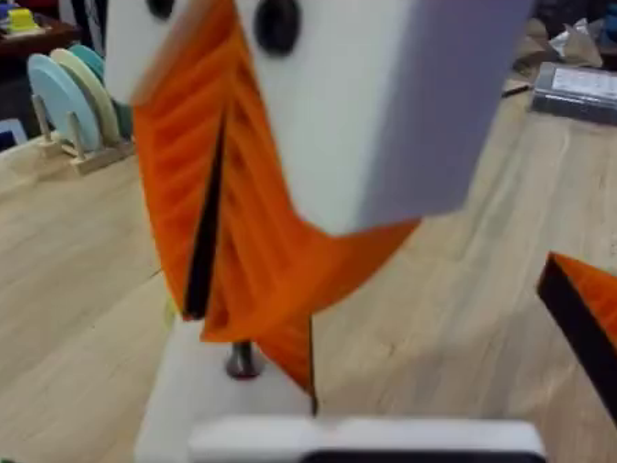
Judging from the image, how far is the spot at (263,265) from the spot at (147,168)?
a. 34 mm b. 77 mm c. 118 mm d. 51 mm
d. 51 mm

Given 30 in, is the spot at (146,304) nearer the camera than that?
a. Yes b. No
a. Yes

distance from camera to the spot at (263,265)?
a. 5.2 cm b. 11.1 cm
b. 11.1 cm

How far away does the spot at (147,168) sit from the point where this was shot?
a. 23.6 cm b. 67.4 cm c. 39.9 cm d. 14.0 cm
d. 14.0 cm

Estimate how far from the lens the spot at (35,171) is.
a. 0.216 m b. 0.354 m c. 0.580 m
c. 0.580 m

